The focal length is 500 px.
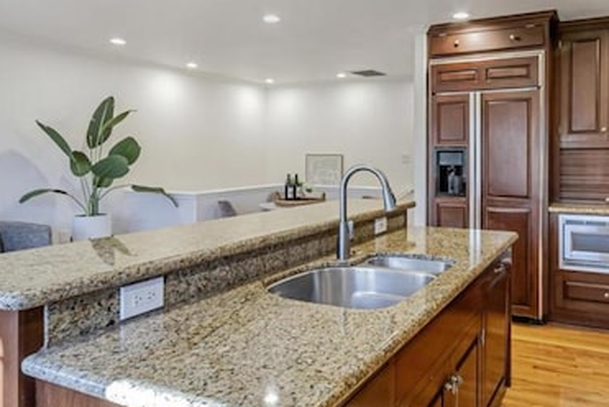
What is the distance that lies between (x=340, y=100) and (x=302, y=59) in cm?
170

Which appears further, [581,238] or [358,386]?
[581,238]

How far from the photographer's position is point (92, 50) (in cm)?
562

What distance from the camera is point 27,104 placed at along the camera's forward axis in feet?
17.1

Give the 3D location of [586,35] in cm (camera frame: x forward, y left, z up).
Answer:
(357, -224, 134)

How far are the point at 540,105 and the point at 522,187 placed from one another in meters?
0.64

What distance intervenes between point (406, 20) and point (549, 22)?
112cm

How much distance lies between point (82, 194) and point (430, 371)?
5.09 m

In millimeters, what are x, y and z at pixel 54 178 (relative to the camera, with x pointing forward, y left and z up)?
(5481, 2427, 280)

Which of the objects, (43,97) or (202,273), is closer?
(202,273)

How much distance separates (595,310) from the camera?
3508 millimetres

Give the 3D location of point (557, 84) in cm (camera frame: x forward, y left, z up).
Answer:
(368, -204, 96)

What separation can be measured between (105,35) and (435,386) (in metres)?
4.60

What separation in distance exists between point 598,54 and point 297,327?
3567 mm

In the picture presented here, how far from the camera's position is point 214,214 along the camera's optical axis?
19.5 feet

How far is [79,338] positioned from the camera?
4.08ft

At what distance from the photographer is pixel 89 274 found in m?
1.26

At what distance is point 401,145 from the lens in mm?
6906

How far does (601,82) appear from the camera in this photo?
3.54 metres

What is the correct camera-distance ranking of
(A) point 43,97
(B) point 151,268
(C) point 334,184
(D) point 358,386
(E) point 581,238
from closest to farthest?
(D) point 358,386
(B) point 151,268
(E) point 581,238
(A) point 43,97
(C) point 334,184

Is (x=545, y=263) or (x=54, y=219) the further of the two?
(x=54, y=219)

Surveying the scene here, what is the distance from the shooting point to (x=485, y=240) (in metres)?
2.37

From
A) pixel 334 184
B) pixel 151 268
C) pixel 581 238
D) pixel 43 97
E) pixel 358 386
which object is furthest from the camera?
pixel 334 184
